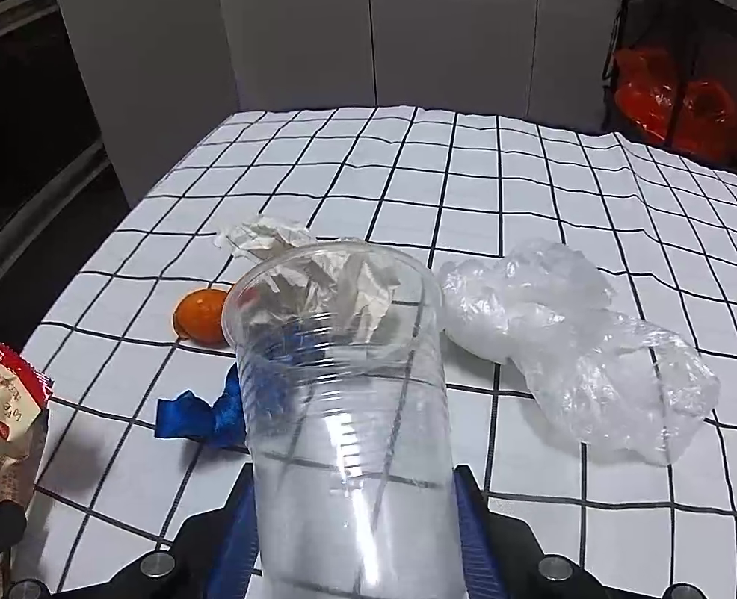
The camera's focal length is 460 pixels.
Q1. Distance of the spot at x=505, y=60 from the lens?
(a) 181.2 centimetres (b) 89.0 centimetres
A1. (b) 89.0 centimetres

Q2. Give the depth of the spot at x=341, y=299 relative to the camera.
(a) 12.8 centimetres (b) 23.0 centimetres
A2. (a) 12.8 centimetres

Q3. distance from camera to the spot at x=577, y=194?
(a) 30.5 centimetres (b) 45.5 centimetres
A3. (a) 30.5 centimetres

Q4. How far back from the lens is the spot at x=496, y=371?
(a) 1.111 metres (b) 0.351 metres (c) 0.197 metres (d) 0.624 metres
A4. (c) 0.197 metres

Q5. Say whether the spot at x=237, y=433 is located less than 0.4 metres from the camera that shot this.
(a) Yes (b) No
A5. (a) Yes

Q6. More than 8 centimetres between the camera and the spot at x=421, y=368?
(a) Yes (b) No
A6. (a) Yes

